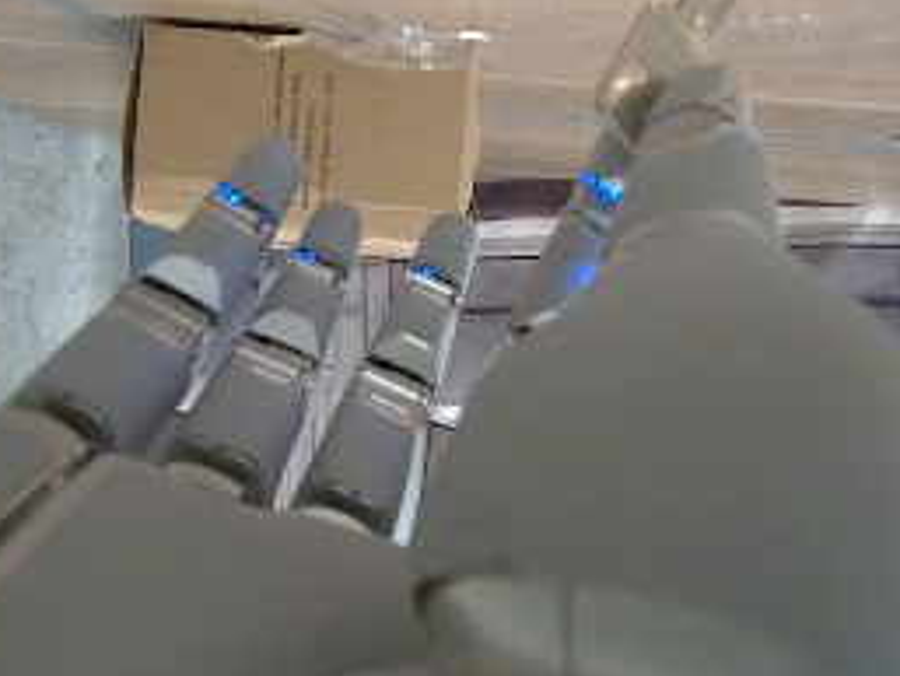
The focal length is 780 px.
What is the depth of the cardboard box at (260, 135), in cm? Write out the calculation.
True size ≈ 15.5 cm
Edges: (130, 118), (473, 165)
Size in pixels = sqrt((473 - 130)^2 + (165 - 118)^2) = 346 px
Distance = focal length * true size / size in pixels = 780 * 15.5 / 346 = 34.9 cm
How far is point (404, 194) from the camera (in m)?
0.358
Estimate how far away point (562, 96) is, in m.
0.414
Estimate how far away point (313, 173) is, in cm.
33.7
